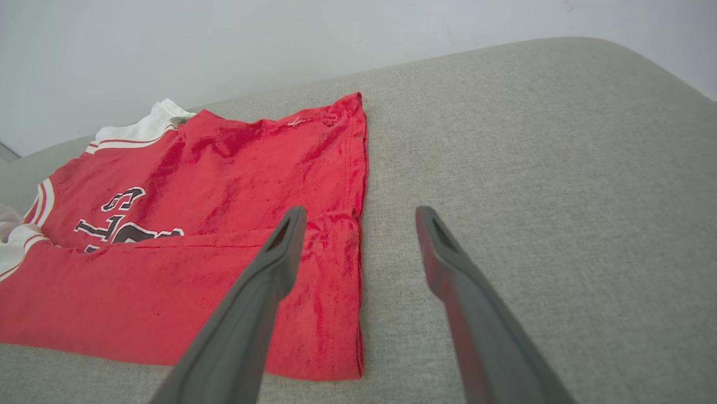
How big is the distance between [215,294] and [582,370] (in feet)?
0.684

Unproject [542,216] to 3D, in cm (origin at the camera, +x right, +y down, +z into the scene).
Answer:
(11.9, 0.9, 17.7)

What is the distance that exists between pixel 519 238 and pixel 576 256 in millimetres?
32

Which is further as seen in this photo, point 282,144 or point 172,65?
point 172,65

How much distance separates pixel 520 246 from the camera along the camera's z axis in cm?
16.8

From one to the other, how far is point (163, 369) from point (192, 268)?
6.2 cm

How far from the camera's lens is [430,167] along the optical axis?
219 mm

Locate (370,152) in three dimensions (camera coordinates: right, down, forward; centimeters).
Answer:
(1.1, -4.4, 24.4)

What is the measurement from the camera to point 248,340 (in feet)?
0.206

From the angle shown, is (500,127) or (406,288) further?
(500,127)

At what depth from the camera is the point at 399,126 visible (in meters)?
0.261

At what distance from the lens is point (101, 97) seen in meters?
0.597

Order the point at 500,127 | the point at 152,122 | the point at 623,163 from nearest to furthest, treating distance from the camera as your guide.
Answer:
the point at 623,163 → the point at 500,127 → the point at 152,122

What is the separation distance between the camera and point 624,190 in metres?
0.179

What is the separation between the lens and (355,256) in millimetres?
175

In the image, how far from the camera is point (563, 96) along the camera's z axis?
0.251m

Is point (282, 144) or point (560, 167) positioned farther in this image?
point (282, 144)

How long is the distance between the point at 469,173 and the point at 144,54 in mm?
653

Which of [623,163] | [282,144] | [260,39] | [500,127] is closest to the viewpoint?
[623,163]

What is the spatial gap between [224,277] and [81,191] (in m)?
0.257

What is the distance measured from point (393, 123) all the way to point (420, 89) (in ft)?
0.235

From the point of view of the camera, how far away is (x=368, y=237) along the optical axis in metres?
0.189

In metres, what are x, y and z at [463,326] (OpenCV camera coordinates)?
(0.025, 0.029, 0.065)
